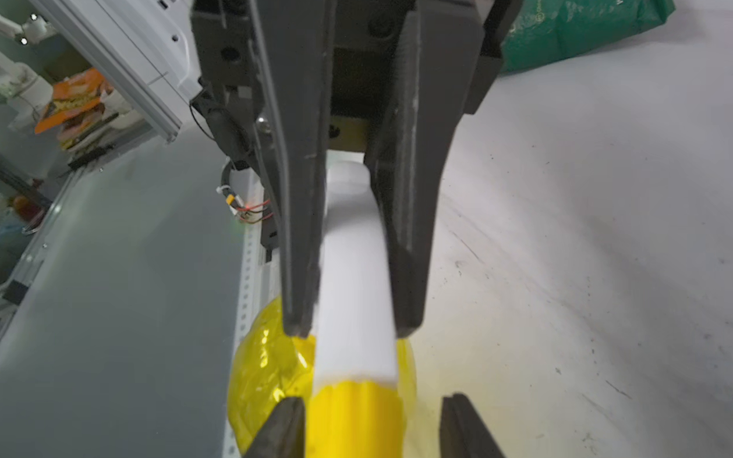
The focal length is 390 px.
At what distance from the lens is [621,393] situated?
229 millimetres

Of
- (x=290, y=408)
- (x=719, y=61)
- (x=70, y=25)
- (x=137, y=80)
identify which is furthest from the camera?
(x=137, y=80)

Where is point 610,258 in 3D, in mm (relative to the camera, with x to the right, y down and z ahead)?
(170, 18, 270)

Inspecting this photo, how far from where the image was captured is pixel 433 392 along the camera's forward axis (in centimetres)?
27.7

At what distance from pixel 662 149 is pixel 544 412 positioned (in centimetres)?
21.0

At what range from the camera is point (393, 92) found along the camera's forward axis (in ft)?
0.38

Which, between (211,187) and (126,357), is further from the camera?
(211,187)

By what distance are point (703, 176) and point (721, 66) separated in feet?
0.38

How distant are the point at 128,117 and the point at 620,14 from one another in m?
0.90

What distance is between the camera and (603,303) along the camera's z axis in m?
0.26

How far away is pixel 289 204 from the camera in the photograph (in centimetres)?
8.9

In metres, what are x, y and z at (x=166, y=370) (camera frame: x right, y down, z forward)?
(-0.200, 0.130, 0.408)

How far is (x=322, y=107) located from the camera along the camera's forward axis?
0.10 m

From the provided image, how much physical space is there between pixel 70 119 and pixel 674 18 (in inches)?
42.08

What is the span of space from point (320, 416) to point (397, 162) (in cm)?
5.9

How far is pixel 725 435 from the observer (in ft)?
0.66

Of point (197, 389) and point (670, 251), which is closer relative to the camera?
point (670, 251)

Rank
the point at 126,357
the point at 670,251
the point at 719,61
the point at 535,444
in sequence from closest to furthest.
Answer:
the point at 535,444, the point at 670,251, the point at 719,61, the point at 126,357

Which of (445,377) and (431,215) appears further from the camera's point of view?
(445,377)

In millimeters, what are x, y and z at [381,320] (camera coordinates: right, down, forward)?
(3, 17, 79)

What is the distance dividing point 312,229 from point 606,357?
0.23 m

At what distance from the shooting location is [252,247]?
1.504 ft

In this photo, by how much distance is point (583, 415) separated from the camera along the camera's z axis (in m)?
0.23
